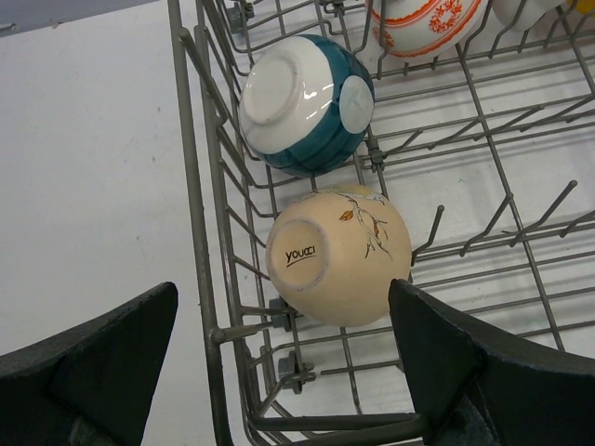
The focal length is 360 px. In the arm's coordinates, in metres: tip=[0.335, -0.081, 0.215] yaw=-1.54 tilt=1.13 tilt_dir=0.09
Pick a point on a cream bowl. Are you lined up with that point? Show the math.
Cream bowl: pixel (343, 255)
Going straight down, the gripper lands at: (302, 301)
Offset right in the picture ≈ 0.026 m
Offset up in the picture ≈ 0.026 m
Picture right, in the arm's axes = (cos(yaw), sin(yaw)) = (cos(-1.54), sin(-1.54)) = (0.031, -1.000)
Picture up, in the arm's axes = (-sin(yaw), cos(yaw)) = (1.000, 0.031)
Move = offset right × picture right + offset up × picture up = 0.026 × (0.031, -1.000) + 0.026 × (1.000, 0.031) = (0.027, -0.025) m
Goal = tip + move = (0.335, -0.081) + (0.027, -0.025) = (0.362, -0.106) m
Length of the move = √(0.027² + (-0.025)²) = 0.037 m
Lined up (within 0.02 m)? 0.037 ≥ 0.02, so no
